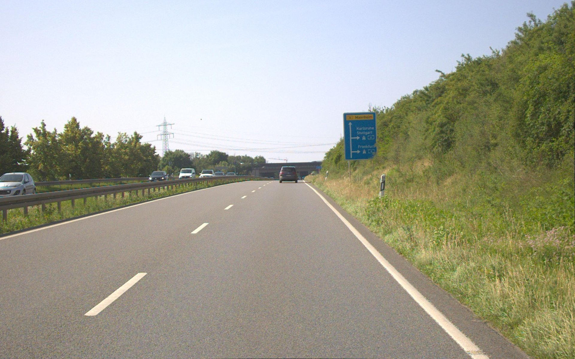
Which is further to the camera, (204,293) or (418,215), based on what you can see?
(418,215)

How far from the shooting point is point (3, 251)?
17.6 meters

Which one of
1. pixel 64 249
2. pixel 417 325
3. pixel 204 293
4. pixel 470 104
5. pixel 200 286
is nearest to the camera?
pixel 417 325

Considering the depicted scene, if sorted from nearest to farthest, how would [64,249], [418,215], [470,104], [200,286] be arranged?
[200,286] → [64,249] → [418,215] → [470,104]

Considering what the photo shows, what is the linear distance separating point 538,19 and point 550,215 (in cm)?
2115

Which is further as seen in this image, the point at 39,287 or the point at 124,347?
the point at 39,287

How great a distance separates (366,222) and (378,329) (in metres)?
16.7

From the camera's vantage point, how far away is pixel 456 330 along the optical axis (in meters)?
9.46

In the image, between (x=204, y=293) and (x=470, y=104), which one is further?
(x=470, y=104)

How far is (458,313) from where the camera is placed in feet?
34.8

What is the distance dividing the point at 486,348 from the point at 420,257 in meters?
7.44

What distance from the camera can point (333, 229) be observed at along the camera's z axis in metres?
23.6

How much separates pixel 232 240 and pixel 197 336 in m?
10.8

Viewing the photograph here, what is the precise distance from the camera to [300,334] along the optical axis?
9224 mm

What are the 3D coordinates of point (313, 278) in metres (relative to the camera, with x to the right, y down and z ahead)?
(0.37, 1.37, 13.71)

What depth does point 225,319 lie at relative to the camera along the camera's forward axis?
10.0 metres

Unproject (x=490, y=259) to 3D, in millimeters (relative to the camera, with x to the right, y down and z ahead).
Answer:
(2783, 1121, 13893)

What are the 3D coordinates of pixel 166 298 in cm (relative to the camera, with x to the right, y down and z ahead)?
(-134, 137, 1153)

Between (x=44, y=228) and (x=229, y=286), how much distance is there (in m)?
12.2

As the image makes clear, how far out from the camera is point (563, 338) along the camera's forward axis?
8138 mm

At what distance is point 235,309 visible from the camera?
10.7 metres

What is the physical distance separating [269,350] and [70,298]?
378cm

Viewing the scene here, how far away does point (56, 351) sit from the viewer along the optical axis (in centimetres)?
819
